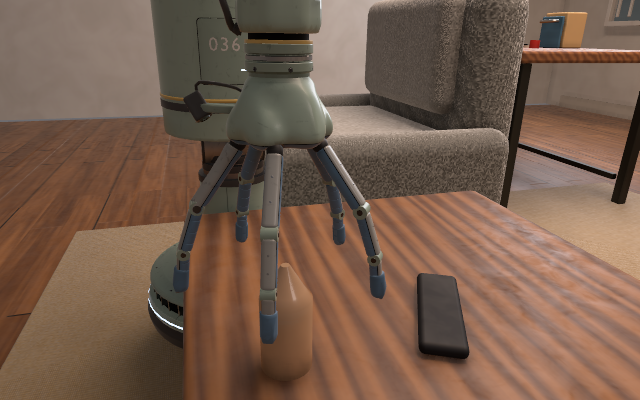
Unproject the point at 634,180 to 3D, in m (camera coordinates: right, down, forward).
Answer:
(1.933, -0.120, 2.695)

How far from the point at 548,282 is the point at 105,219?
1886mm

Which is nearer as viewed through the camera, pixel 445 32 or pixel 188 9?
pixel 188 9

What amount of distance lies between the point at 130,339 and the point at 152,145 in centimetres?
242.5

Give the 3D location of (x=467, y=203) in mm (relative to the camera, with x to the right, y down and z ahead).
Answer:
(346, 8, 1028)

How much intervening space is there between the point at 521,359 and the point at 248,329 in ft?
1.119

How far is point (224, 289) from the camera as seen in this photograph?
2.184ft

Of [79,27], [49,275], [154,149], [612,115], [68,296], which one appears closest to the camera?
[68,296]

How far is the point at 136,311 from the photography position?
133.1 cm

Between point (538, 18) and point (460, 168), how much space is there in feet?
16.397

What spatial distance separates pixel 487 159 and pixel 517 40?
1.363 feet

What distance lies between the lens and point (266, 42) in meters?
0.352

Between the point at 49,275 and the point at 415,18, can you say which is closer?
the point at 49,275

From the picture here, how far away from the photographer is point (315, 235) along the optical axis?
851mm

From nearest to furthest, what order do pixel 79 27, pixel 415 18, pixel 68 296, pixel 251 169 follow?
pixel 251 169
pixel 68 296
pixel 415 18
pixel 79 27

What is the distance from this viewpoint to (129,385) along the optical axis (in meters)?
1.051

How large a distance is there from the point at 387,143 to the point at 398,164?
0.259 feet

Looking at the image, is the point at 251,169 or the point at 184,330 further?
the point at 184,330

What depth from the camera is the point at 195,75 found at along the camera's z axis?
83.1 centimetres

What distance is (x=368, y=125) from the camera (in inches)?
71.37

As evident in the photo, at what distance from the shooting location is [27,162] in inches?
113.32

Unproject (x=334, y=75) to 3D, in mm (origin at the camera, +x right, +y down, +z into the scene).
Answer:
(165, -1415, 4985)

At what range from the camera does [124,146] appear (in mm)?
3323
